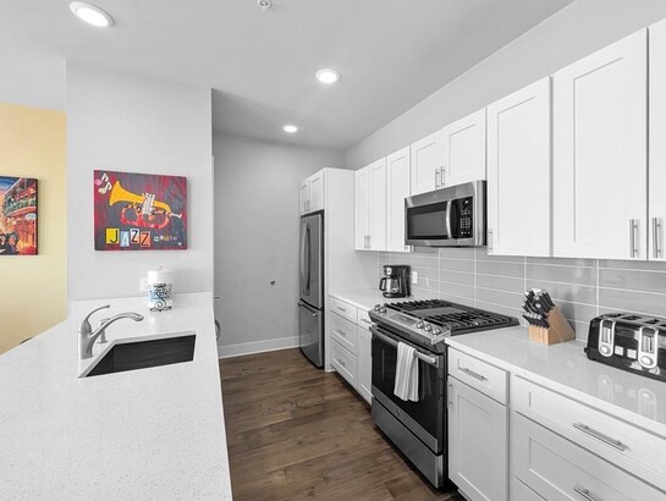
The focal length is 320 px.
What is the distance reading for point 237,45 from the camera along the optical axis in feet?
7.21

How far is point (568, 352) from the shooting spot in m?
1.50

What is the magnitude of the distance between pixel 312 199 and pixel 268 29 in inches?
79.4

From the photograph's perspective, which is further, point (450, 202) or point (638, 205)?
point (450, 202)

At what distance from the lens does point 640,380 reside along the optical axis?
3.88ft

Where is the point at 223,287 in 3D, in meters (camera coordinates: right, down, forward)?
(-1.31, 0.45, 3.98)

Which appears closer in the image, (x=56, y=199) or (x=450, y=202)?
(x=450, y=202)

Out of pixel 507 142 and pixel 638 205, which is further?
pixel 507 142

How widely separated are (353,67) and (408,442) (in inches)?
106

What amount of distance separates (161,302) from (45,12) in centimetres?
182

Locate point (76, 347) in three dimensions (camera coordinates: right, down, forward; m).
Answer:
(-1.18, 0.45, 1.57)

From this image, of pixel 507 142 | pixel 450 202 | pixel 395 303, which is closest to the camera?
pixel 507 142

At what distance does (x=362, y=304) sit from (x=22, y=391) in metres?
2.11

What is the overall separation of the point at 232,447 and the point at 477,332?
1.85m

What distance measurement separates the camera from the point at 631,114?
118 centimetres

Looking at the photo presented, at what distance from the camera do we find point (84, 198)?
251 cm

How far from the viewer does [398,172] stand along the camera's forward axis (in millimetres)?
2770

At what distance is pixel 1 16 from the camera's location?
1981 millimetres

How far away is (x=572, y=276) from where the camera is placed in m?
1.70

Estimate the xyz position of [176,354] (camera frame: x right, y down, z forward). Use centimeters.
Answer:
(-84, 57, 180)

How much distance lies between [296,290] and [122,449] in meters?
3.59

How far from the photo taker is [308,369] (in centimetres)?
363

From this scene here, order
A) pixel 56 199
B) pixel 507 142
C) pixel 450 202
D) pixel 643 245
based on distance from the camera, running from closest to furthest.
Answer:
pixel 643 245 < pixel 507 142 < pixel 450 202 < pixel 56 199
